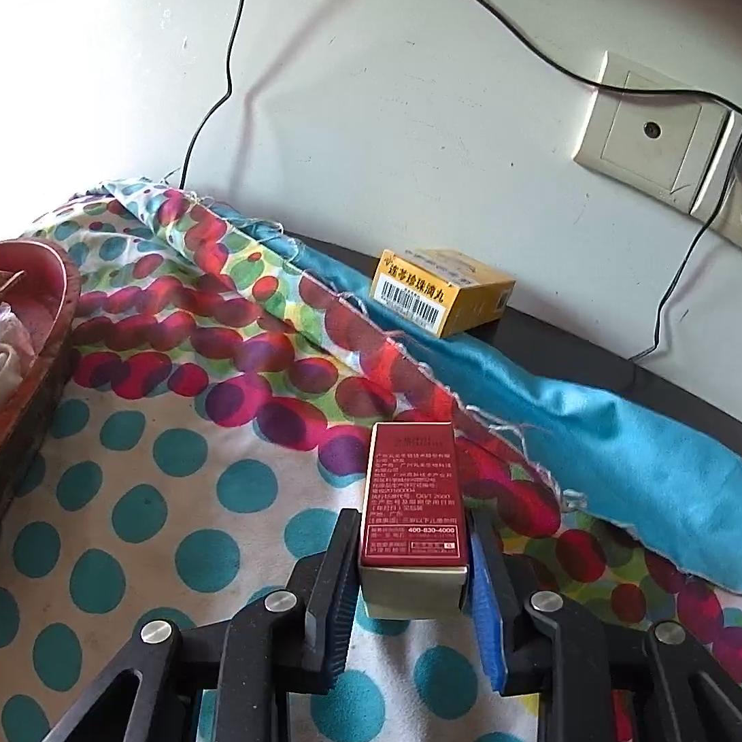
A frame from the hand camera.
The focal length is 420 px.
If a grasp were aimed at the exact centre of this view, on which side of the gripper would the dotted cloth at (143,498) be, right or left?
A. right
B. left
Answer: B.
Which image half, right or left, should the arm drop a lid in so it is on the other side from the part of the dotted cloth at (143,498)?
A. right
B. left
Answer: A.
